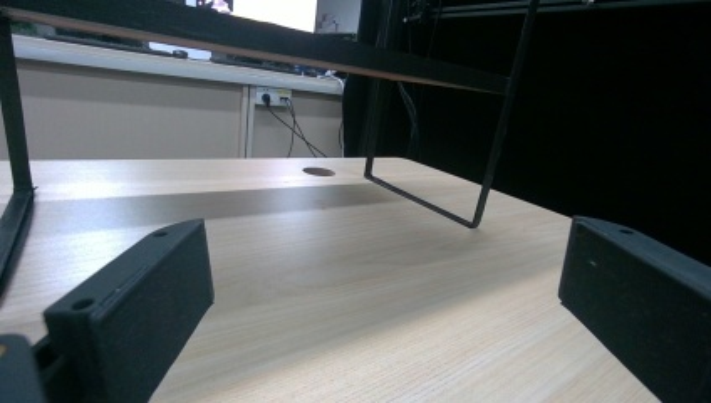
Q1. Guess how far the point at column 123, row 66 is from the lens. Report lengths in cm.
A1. 133.0 cm

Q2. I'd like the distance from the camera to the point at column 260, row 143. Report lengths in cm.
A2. 174.3 cm

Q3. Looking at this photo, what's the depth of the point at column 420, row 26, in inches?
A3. 56.0 in

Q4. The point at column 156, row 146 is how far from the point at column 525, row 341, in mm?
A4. 1614 mm

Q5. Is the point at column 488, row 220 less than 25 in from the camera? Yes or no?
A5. yes

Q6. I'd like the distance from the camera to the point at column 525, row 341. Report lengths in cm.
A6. 21.6 cm

